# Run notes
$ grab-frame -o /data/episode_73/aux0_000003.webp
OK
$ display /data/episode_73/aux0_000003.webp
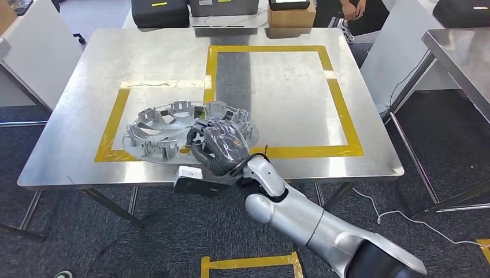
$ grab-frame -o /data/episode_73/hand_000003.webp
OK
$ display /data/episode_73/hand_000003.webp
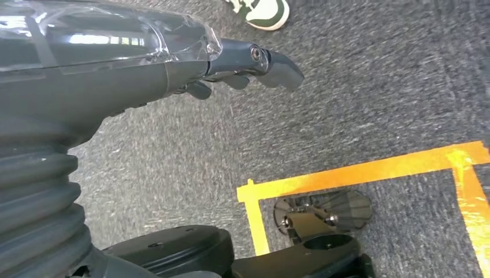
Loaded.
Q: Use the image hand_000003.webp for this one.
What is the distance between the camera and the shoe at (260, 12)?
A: Around 22.8 in
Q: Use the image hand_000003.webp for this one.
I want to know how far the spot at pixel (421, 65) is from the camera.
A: Around 17.6 in
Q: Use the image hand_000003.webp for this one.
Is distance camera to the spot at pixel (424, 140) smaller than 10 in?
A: Nope
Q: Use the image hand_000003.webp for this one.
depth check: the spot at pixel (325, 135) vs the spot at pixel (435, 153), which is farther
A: The spot at pixel (325, 135)
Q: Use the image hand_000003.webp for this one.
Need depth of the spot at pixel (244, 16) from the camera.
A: Around 23.8 in
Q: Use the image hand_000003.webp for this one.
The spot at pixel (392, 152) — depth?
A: Around 18.2 in
